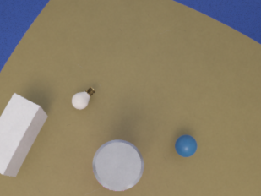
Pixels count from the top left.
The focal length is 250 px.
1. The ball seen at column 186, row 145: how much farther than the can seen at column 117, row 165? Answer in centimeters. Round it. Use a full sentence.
The ball seen at column 186, row 145 is farther from the camera than the can seen at column 117, row 165 by 10 cm.
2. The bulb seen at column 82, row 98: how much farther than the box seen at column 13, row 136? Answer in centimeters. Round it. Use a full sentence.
The bulb seen at column 82, row 98 is farther from the camera than the box seen at column 13, row 136 by 7 cm.
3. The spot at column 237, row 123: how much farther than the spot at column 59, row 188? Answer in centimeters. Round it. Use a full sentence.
The spot at column 237, row 123 is farther from the camera than the spot at column 59, row 188 by 8 cm.
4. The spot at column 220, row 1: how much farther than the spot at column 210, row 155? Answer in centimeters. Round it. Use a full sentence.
The spot at column 220, row 1 is farther from the camera than the spot at column 210, row 155 by 102 cm.
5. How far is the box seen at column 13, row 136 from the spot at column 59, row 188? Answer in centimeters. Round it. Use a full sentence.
The distance separating the box seen at column 13, row 136 and the spot at column 59, row 188 is roughly 12 cm.
